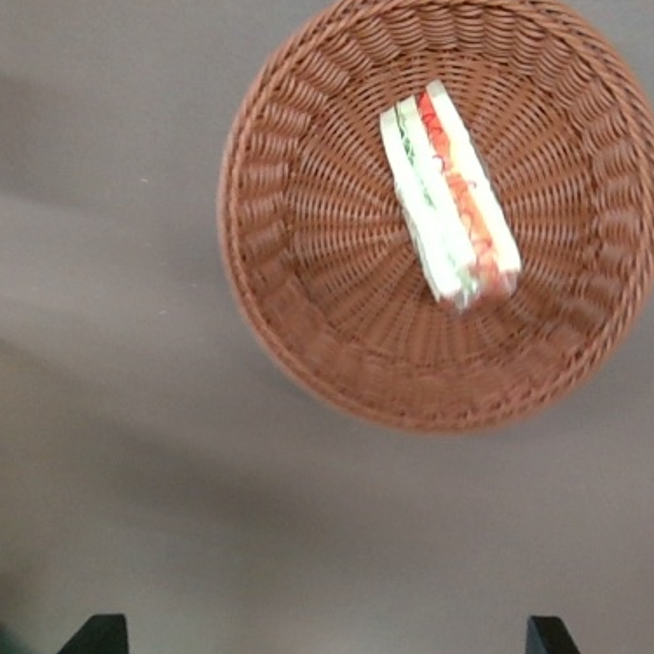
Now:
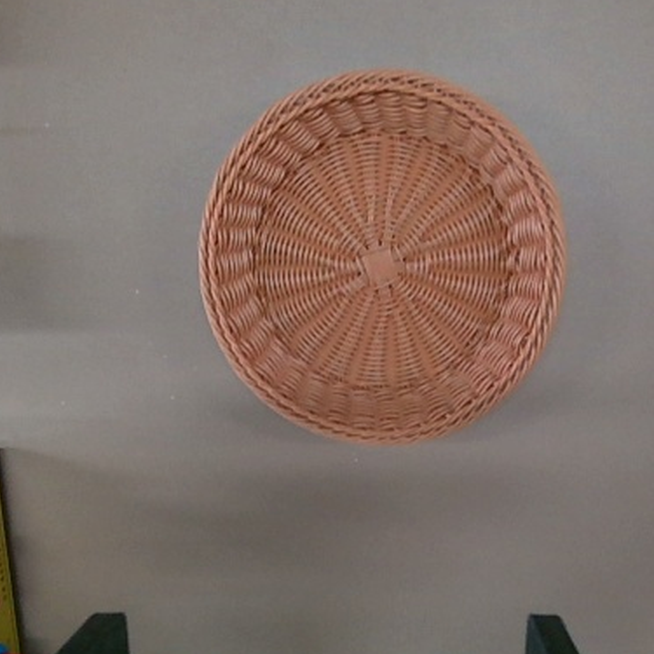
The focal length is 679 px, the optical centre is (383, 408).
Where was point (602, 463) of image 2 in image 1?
[622, 498]
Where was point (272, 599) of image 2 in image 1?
[229, 551]
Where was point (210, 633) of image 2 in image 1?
[155, 570]
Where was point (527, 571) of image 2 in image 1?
[508, 587]
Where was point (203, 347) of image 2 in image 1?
[208, 265]
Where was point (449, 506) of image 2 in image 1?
[443, 503]
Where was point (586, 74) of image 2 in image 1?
out of view
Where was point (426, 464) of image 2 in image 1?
[430, 453]
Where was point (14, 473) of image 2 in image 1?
out of view
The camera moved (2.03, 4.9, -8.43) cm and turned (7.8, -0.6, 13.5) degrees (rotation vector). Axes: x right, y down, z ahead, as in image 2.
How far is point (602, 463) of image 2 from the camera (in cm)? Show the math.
Match in image 1: (622, 498)
Lens distortion: small
Without the rotation = (622, 498) rotated by (-7.8, 0.6, -13.5) degrees = (661, 533)
Shift in y = 533 - 463 = 70 px
Pixels from centre = 533 - 408 = 125 px
Depth = (focal length * move down - pixels from centre * move ahead) / shift = (679 * 4.9 - 125 * (-8.43)) / 70 = (3327.1 - (-1053.75)) / 70 = 4380.85 / 70 = 62.6 cm
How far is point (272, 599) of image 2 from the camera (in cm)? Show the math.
Match in image 1: (229, 551)
Lens distortion: small
Without the rotation = (229, 551) rotated by (-7.8, 0.6, -13.5) degrees = (280, 683)
Shift in y = 683 - 599 = 84 px
Pixels from centre = 683 - 408 = 275 px
Depth = (focal length * move down - pixels from centre * move ahead) / shift = (679 * 4.9 - 275 * (-8.43)) / 84 = (3327.1 - (-2318.25)) / 84 = 5645.35 / 84 = 67.2 cm
